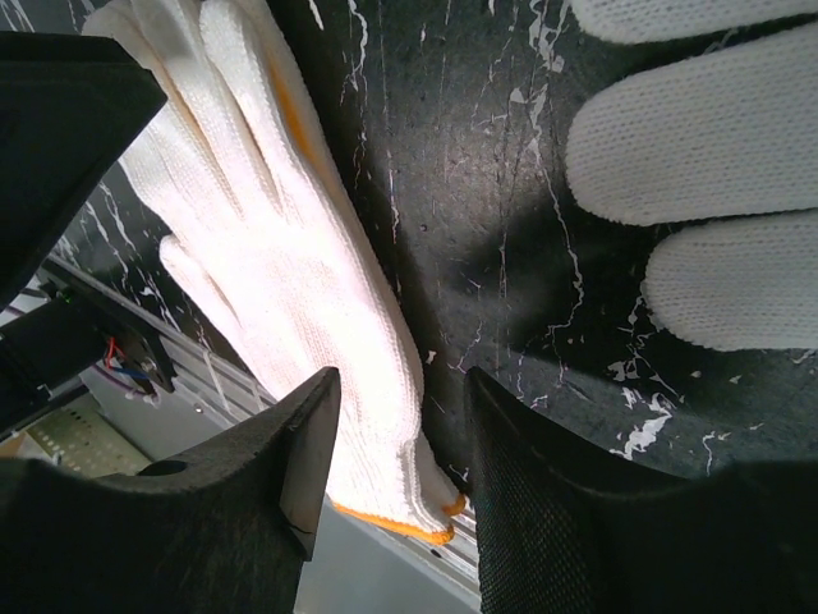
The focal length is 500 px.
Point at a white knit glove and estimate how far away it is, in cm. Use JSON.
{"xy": [708, 134], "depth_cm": 8.6}
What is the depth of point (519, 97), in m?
0.110
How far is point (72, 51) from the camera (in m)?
0.138
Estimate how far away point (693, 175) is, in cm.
9.0
